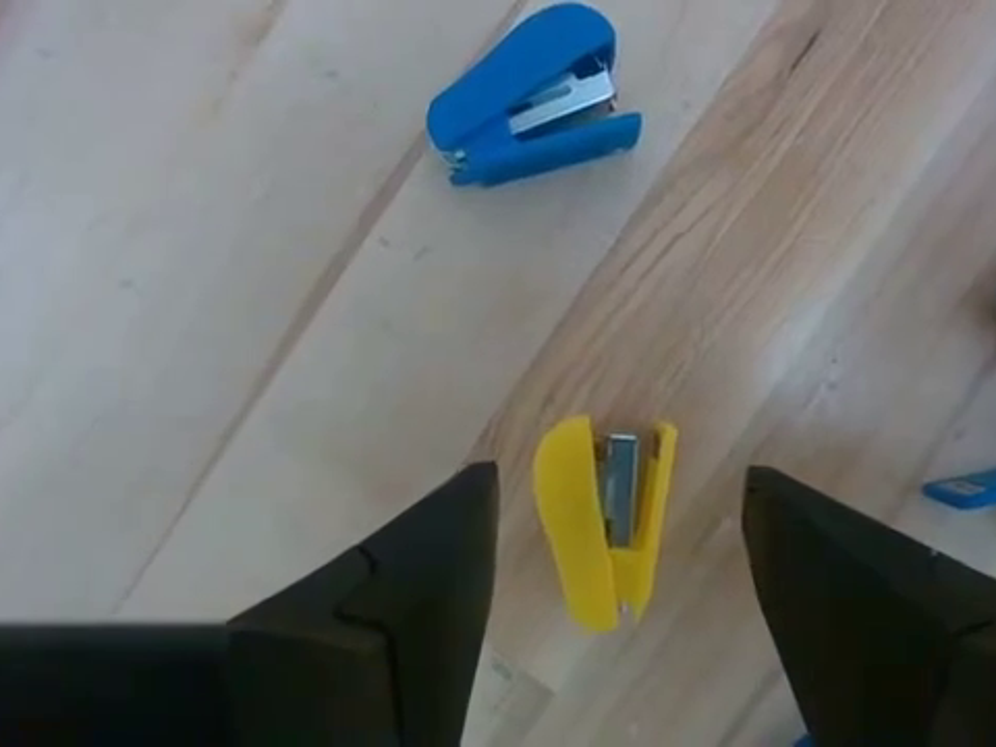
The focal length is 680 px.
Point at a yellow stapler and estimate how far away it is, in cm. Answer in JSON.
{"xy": [602, 476], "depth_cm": 12.6}
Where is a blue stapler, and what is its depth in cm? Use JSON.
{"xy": [523, 121], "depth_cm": 12.7}
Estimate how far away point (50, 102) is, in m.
0.147
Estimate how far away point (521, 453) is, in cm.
13.9
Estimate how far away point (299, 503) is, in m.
0.142
